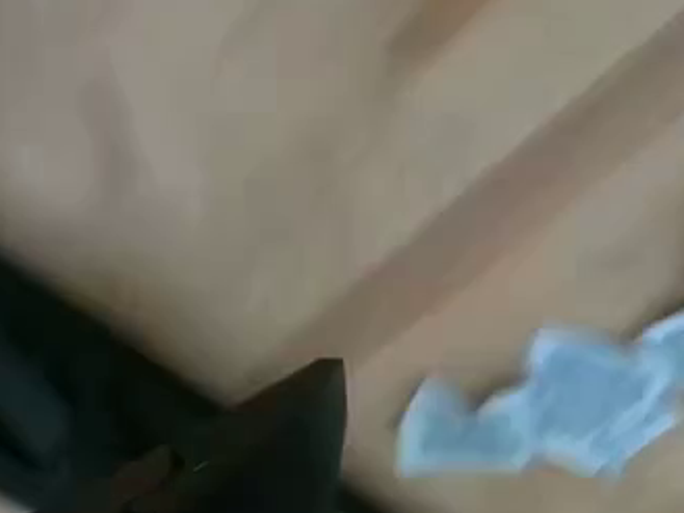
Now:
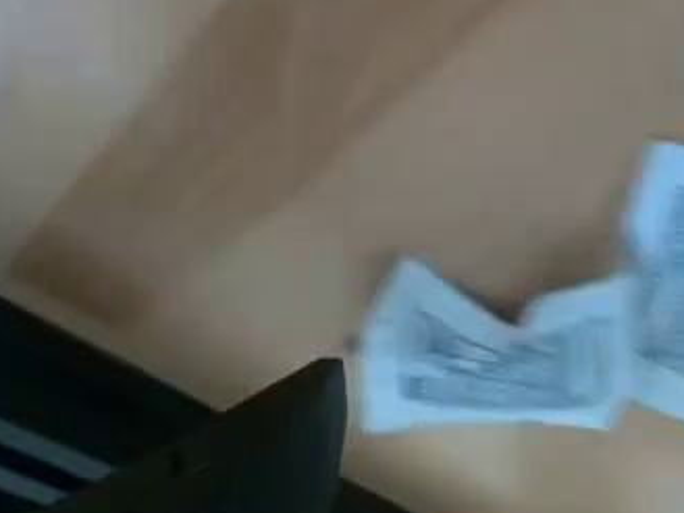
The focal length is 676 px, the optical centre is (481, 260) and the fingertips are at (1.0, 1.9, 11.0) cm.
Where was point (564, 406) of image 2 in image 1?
[501, 456]
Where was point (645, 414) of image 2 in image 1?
[543, 463]
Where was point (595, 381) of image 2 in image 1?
[516, 444]
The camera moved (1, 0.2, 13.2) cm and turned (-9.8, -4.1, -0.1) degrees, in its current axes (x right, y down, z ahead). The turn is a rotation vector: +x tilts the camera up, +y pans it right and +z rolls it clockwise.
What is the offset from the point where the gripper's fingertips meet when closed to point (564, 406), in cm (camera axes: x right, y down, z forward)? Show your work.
Match in image 1: (501, 456)
Lens distortion: small
Corrected for the turn = (501, 456) rotated by (9.8, 4.1, 0.1) degrees = (548, 336)
Shift in y = 336 - 406 = -70 px
Pixels from centre = 336 - 260 = 76 px
Depth = (focal length * move down - pixels from centre * move ahead) / shift = (676 * 0.2 - 76 * 13.2) / (-70) = (135.2 - 1003.2) / (-70) = -868 / (-70) = 12.4 cm
Right of the camera = (x - centre x) * depth / focal length = (564 - 481) * 12.4 / 676 = 1.5 cm
Down from the camera = (y - centre y) * depth / focal length = (406 - 260) * 12.4 / 676 = 2.7 cm
From the fingertips = (right, down, depth) - fingertips = (1.5, 2.7, 12.4) - (1.0, 1.9, 11.0) = (0.5, 0.8, 1.4) cm
Between the fingers? maybe
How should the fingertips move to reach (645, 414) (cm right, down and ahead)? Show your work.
Match in image 1: (543, 463)
Lens distortion: small
Corrected for the turn = (543, 463) rotated by (9.8, 4.1, 0.1) degrees = (589, 343)
Shift in y = 343 - 414 = -71 px
Pixels from centre = 343 - 260 = 83 px
Depth = (focal length * move down - pixels from centre * move ahead) / shift = (676 * 0.2 - 83 * 13.2) / (-71) = (135.2 - 1095.6) / (-71) = -960.4 / (-71) = 13.5 cm
Right of the camera = (x - centre x) * depth / focal length = (645 - 481) * 13.5 / 676 = 3.3 cm
Down from the camera = (y - centre y) * depth / focal length = (414 - 260) * 13.5 / 676 = 3.1 cm
From the fingertips = (right, down, depth) - fingertips = (3.3, 3.1, 13.5) - (1.0, 1.9, 11.0) = (2.3, 1.2, 2.5) cm
Between the fingers? no
